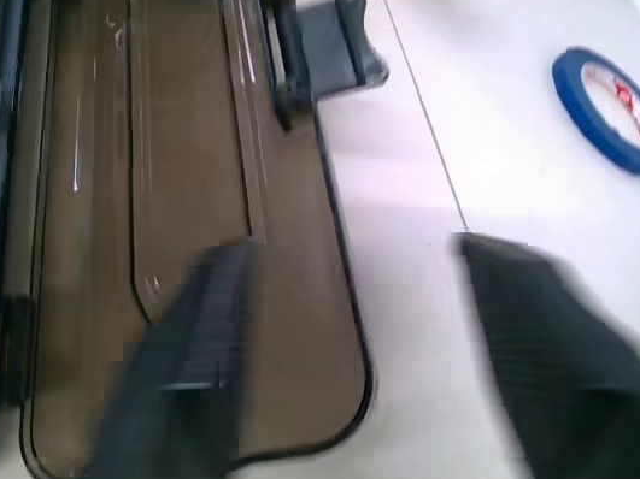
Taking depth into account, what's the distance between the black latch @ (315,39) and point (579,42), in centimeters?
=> Roughly 38.3 cm.
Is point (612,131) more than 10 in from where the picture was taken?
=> yes
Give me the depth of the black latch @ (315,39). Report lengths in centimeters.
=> 14.4 cm.
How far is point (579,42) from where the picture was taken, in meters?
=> About 0.428 m.
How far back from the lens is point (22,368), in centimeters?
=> Maybe 12.5 cm.
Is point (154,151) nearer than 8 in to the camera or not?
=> yes
